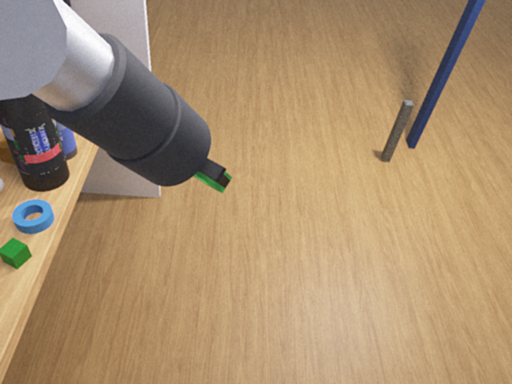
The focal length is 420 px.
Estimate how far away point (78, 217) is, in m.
1.542
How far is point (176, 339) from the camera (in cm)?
126.0
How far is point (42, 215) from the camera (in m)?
0.660
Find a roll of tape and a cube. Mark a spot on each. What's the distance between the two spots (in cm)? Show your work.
Roll of tape: pixel (34, 223), depth ≈ 64.7 cm
Cube: pixel (15, 253), depth ≈ 59.8 cm
Gap in the image plane ≈ 3.8 cm
Depth gap = 64.7 − 59.8 = 4.9 cm
Distance = √(gap in the image plane² + depth gap²) = √(3.8² + 4.9²) = 6.2 cm
